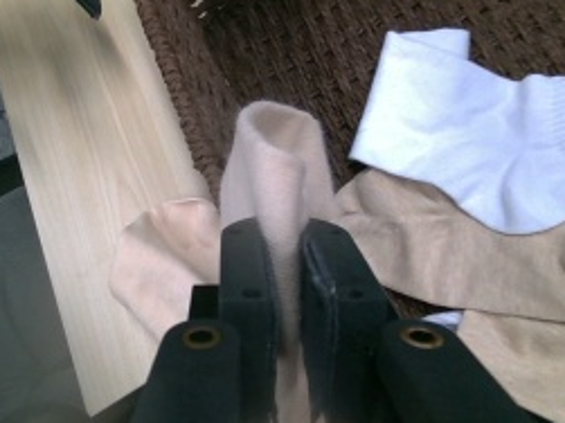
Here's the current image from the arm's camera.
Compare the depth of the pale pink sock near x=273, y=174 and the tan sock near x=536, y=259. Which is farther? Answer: the tan sock
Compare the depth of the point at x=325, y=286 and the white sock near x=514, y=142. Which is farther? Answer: the white sock near x=514, y=142
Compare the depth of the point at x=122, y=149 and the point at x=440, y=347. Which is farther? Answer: the point at x=122, y=149
